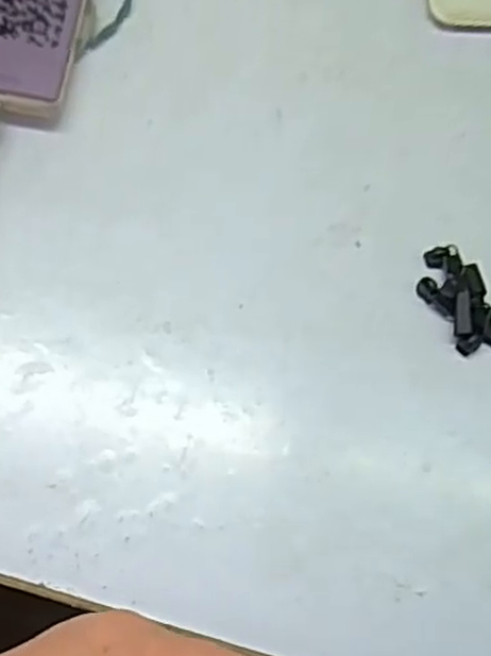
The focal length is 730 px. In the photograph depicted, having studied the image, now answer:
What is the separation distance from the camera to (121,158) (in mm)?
442

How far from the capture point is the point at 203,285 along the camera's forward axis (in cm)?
41.5

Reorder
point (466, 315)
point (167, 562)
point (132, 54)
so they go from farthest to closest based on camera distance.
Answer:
point (132, 54) → point (466, 315) → point (167, 562)

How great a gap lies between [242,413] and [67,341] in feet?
0.332

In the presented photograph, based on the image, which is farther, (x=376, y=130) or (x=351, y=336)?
(x=376, y=130)

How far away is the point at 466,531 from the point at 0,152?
0.329 meters

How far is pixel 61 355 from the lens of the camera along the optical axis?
0.385 m

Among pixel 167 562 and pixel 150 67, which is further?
pixel 150 67

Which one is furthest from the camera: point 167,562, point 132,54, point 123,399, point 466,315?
point 132,54

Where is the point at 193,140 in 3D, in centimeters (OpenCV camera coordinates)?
(-3.3, -10.6, 45.6)

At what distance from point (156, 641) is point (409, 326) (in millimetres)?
270

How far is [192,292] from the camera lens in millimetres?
412

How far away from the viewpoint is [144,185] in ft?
1.437

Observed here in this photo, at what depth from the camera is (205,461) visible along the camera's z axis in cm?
37.2

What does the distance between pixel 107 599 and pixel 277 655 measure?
8.7cm

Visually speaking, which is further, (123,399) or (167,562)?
(123,399)

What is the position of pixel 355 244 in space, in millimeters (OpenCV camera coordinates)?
(60, -44, 443)

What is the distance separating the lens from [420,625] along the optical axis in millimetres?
355

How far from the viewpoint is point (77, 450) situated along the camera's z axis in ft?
1.195

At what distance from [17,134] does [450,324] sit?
266 mm

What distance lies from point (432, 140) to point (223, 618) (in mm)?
302

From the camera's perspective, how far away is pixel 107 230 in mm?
421

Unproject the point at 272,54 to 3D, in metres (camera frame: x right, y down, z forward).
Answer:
(0.013, -0.161, 0.490)
